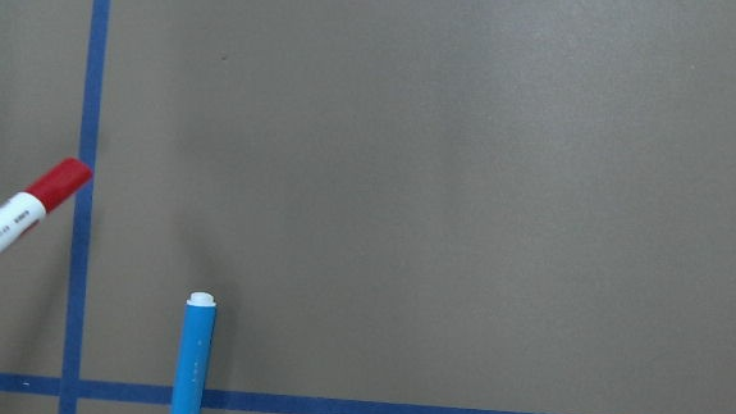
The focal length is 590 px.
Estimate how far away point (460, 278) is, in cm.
31.5
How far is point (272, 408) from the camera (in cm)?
31.6
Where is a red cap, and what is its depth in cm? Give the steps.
Position in the image: (64, 180)
Edge pixels: (50, 170), (70, 194)
Size in the image = sqrt((70 - 50)^2 + (194 - 170)^2) = 31 px
Real size: about 1.4 cm
Depth = focal length * real size / size in the image = 590 * 1.4 / 31 = 26.6 cm
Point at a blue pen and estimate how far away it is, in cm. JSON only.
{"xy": [200, 310], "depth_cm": 30.9}
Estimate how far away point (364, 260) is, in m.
0.319
